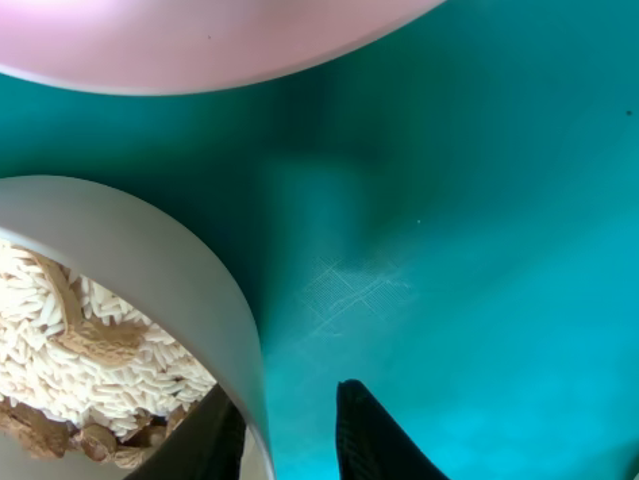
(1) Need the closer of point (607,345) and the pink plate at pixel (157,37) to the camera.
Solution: the pink plate at pixel (157,37)
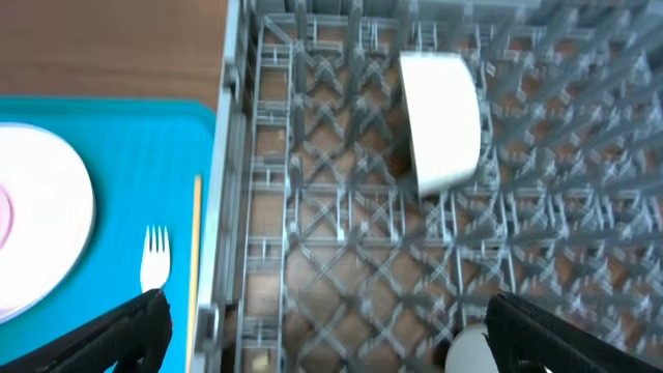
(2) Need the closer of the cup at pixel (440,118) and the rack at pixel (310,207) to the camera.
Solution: the cup
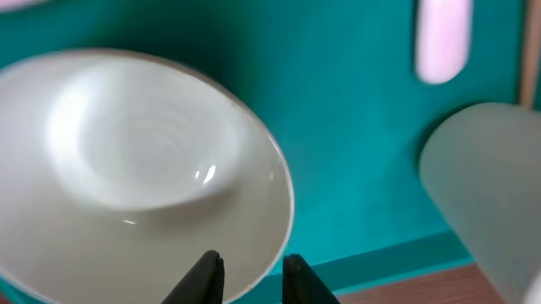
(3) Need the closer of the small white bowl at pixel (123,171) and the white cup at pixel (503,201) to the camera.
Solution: the white cup
